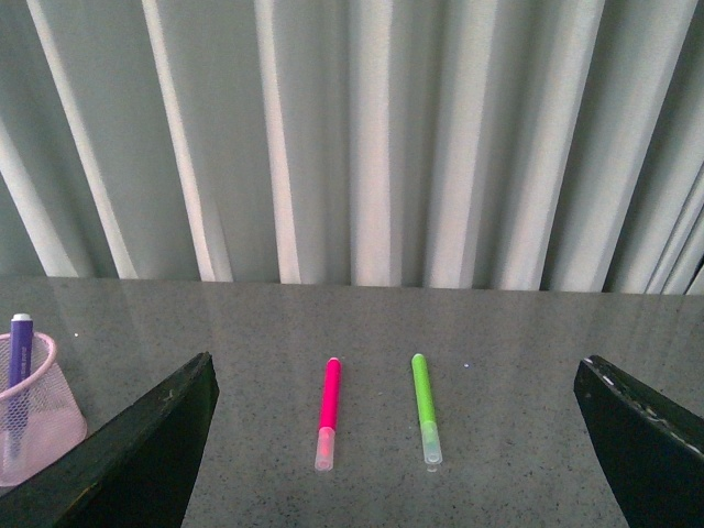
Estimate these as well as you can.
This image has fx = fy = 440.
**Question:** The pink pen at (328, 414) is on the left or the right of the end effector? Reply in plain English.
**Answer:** Relative to the gripper, the pink pen at (328, 414) is on the left.

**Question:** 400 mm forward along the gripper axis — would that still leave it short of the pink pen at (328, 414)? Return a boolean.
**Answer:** false

